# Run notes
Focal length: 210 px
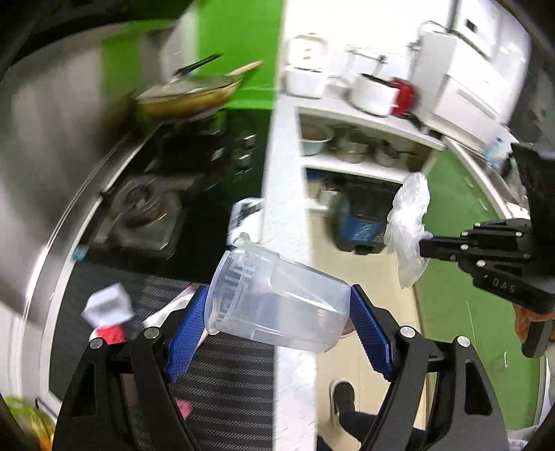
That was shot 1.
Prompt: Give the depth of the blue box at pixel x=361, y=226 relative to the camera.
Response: 112.2 cm

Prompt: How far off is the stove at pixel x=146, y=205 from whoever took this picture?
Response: 35.1 cm

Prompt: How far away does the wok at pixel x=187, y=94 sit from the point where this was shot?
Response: 41.1 cm

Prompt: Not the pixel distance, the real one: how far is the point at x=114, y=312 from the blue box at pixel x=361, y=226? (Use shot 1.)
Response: 114.3 cm

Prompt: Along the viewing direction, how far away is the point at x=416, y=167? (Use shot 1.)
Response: 125.8 cm

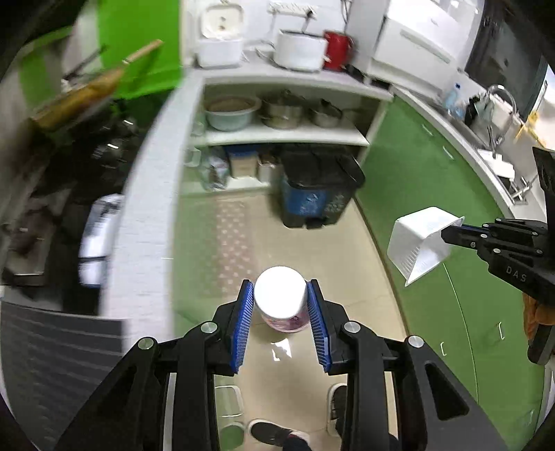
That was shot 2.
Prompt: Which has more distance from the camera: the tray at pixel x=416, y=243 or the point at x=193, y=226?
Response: The point at x=193, y=226

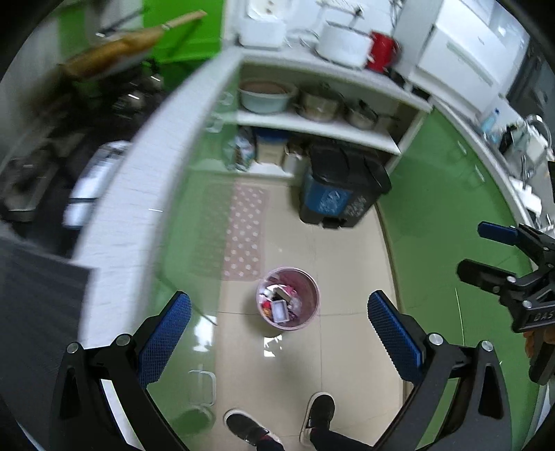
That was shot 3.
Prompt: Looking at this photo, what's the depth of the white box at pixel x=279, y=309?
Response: 80.7 cm

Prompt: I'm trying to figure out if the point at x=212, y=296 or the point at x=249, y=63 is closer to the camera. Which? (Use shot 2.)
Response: The point at x=212, y=296

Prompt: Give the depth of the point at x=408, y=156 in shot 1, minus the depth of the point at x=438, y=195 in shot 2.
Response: 56.2 cm

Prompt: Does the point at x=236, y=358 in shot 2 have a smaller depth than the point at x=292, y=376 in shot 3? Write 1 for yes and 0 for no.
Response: 1

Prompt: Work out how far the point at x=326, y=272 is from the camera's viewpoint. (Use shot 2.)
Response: 111.6 cm

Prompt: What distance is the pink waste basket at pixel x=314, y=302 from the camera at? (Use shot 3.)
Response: 71.2 cm

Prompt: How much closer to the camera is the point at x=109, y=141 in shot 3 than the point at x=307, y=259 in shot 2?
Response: 91.3 cm

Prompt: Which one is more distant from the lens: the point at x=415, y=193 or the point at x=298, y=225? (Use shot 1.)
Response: The point at x=298, y=225

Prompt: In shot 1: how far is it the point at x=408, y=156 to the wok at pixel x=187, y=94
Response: 145.9 cm

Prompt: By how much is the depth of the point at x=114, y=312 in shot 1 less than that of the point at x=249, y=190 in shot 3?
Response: 100.3 cm

